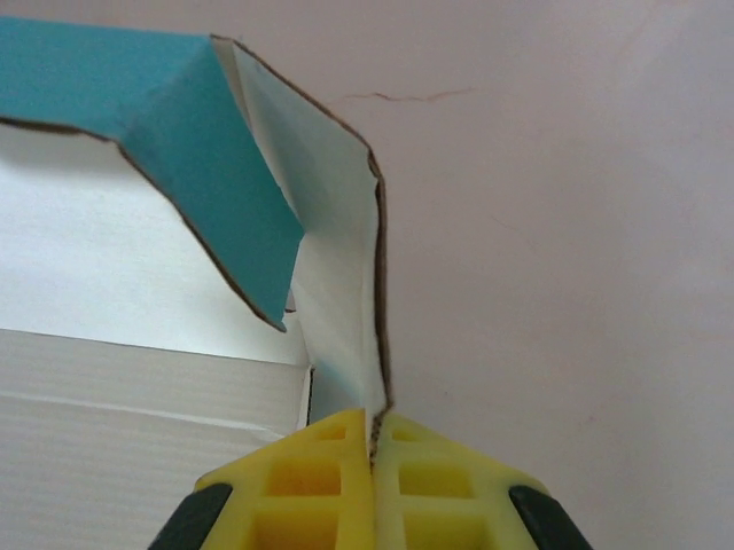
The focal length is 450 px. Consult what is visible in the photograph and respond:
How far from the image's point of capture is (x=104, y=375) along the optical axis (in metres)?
0.173

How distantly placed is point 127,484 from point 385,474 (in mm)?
138

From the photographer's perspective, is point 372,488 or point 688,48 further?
point 688,48

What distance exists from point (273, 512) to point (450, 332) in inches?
5.06

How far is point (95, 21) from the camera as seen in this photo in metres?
0.222

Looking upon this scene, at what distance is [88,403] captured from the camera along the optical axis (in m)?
0.170

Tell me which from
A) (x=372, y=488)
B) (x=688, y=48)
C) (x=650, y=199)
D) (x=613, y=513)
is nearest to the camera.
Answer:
(x=372, y=488)

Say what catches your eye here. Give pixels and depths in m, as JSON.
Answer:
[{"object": "table", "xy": [551, 229], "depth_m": 0.191}]

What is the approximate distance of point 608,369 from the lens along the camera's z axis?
17.5cm

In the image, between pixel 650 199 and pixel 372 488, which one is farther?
pixel 650 199

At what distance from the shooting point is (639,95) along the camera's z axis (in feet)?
0.693

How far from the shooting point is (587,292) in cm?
18.4

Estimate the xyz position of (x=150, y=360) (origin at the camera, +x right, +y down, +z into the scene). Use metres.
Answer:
(-0.083, 0.033, 0.175)

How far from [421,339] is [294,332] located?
1.96 inches

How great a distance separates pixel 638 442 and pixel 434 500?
145 millimetres

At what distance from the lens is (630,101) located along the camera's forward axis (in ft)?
0.690

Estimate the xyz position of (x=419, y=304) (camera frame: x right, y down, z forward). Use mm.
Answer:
(22, 12, 182)

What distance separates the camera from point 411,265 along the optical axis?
18.6 centimetres
